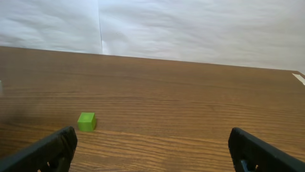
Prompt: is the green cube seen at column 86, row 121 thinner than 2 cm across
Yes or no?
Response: no

